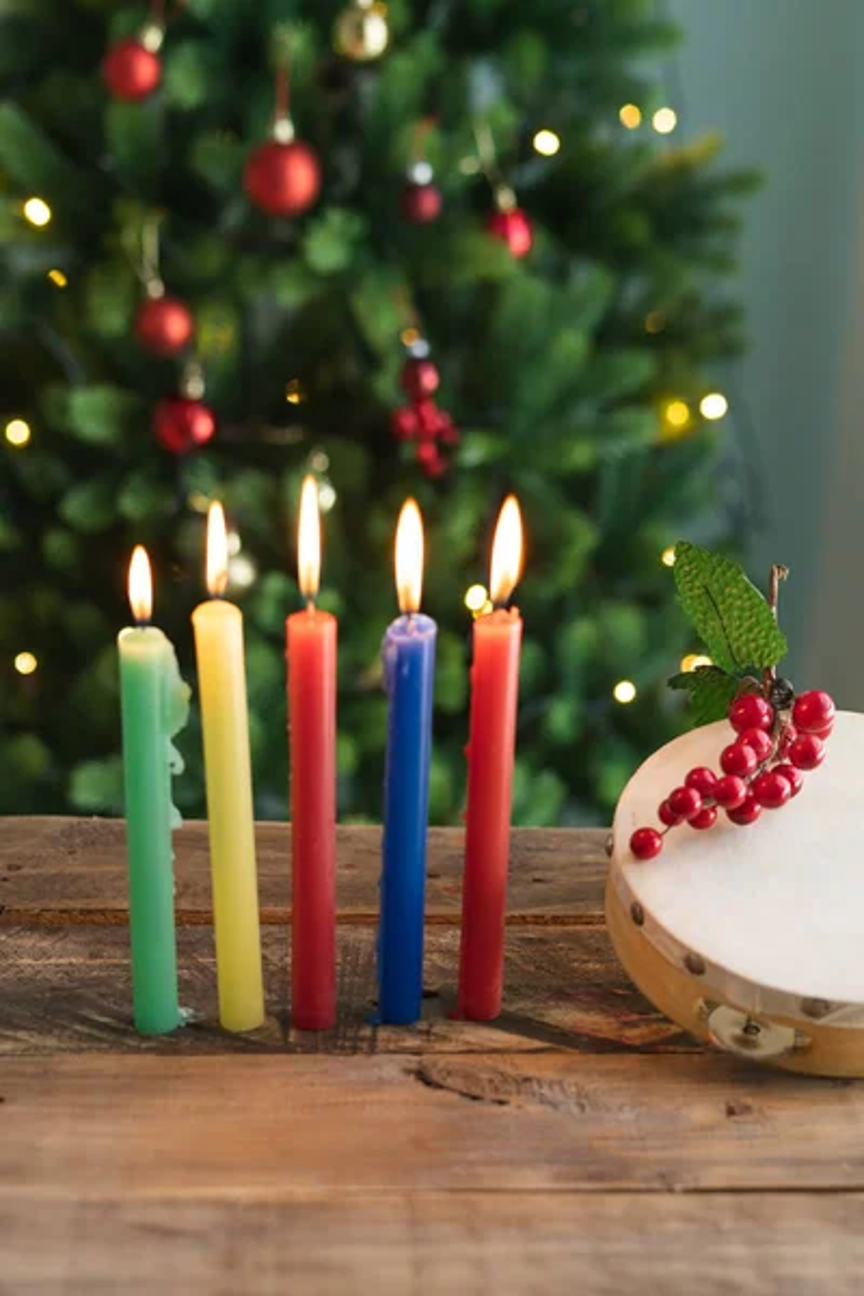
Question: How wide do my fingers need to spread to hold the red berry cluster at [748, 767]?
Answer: around 5 cm

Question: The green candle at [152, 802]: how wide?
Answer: around 2 cm

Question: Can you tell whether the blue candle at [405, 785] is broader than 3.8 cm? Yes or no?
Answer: no

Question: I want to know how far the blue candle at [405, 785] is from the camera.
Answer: around 89 cm

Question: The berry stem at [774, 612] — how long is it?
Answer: around 6 cm

